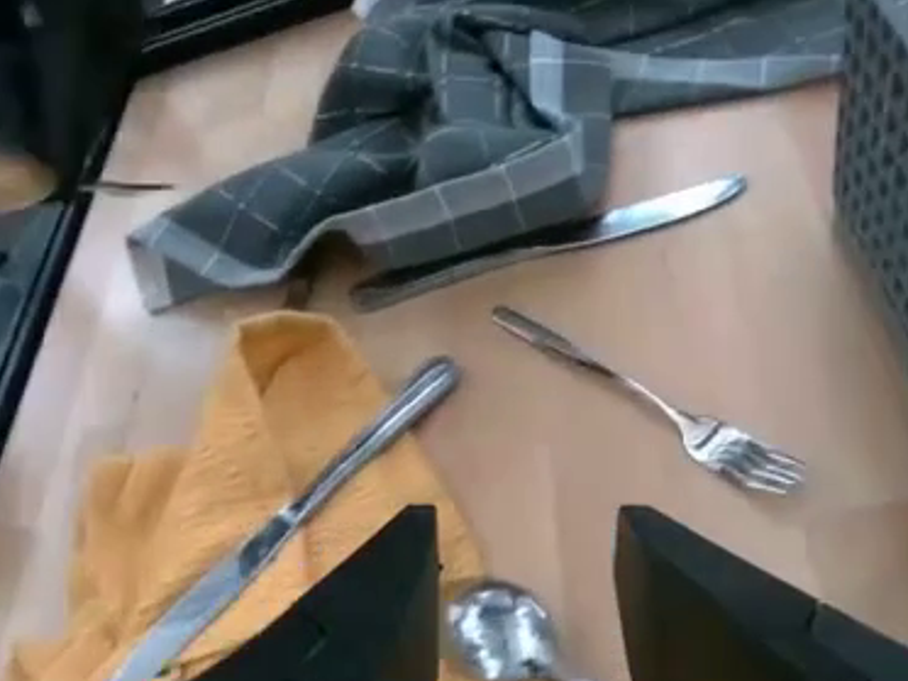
The gap from the gripper tips to the loose spoon @ (508, 630) is around 20.6 centimeters.
